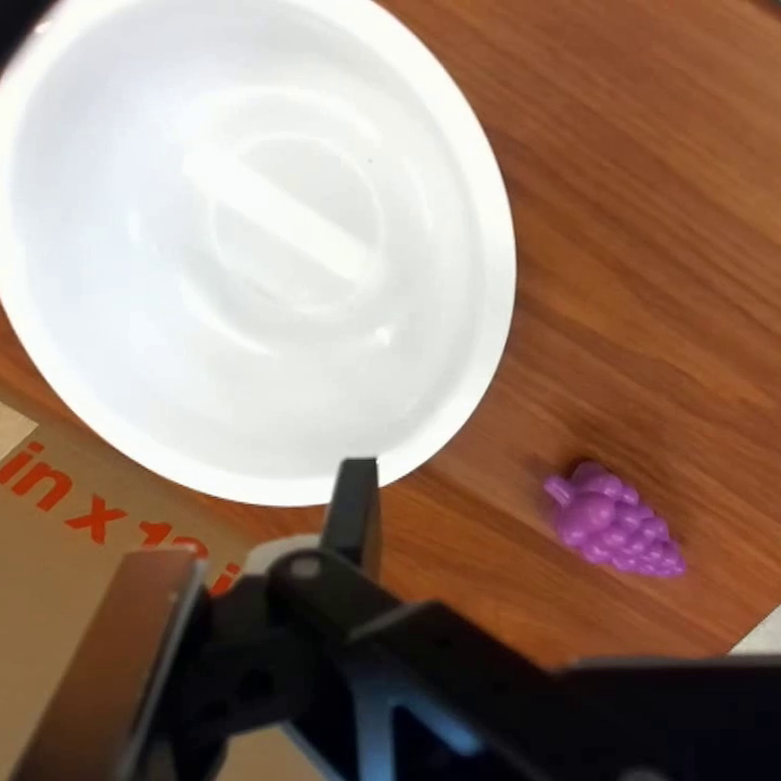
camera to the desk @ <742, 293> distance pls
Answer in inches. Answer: Around 13.3 in.
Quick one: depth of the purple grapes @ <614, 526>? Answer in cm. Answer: Around 36.5 cm.
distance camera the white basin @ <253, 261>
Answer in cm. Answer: Around 36.9 cm.
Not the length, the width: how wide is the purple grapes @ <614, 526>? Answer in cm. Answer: Around 3.9 cm.
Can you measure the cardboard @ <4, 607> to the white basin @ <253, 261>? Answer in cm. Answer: Around 19.6 cm.
